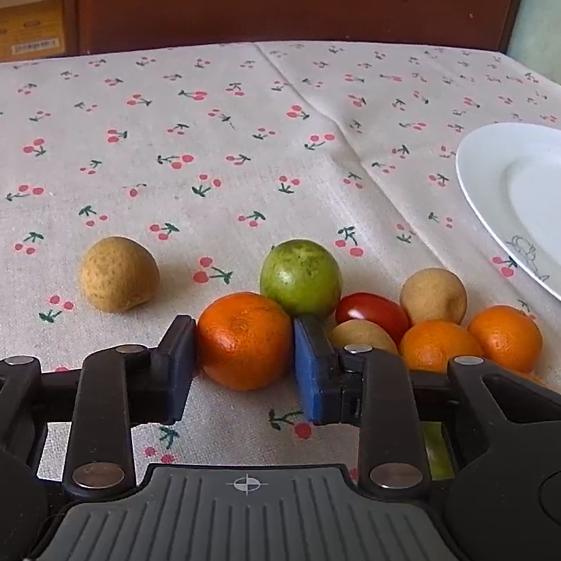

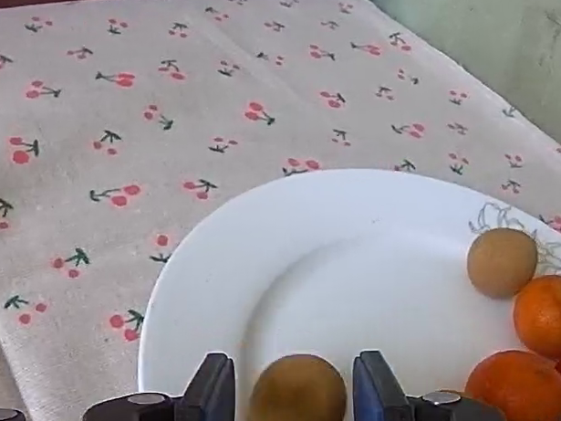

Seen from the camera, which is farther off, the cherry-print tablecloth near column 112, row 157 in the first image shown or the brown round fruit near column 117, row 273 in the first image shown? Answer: the cherry-print tablecloth
